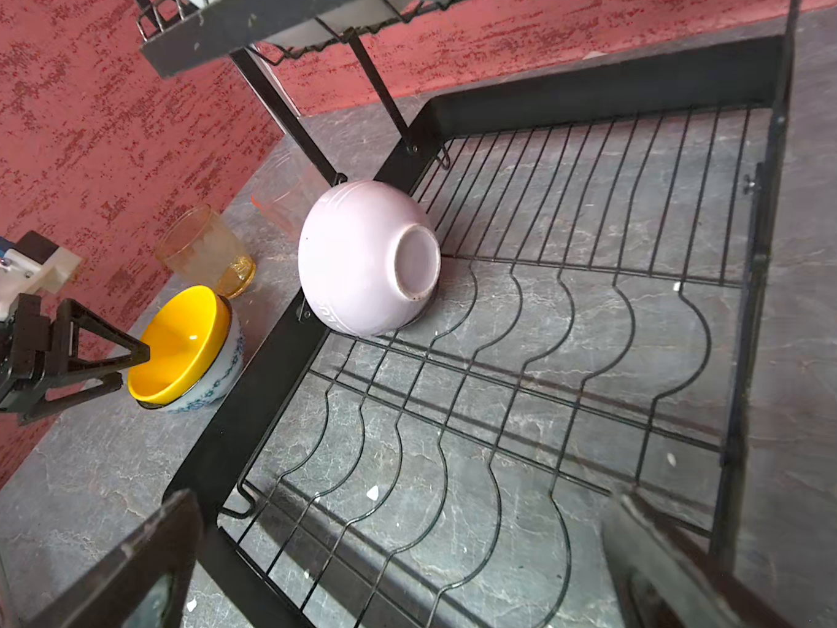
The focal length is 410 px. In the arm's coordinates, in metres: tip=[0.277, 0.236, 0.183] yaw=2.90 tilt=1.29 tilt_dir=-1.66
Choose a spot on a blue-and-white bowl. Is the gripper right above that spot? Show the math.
Blue-and-white bowl: pixel (223, 369)
Spot straight below the gripper: (558, 624)
Error right in the picture ≈ -0.237 m
Error up in the picture ≈ 0.185 m
Picture right, in the arm's axes = (cos(yaw), sin(yaw)) = (cos(2.90), sin(2.90)) = (-0.971, 0.239)
Picture up, in the arm's axes = (-sin(yaw), cos(yaw)) = (-0.239, -0.971)
Move = error right * picture right + error up * picture up = -0.237 * (-0.971, 0.239) + 0.185 * (-0.239, -0.971) = (0.186, -0.236) m
Target = tip + move = (0.277, 0.236) + (0.186, -0.236) = (0.463, 0.000) m
Distance to move = sqrt(0.186^2 + (-0.236)^2) = 0.300 m
Lined up (within 0.02 m)? 0.300 >= 0.02, so no
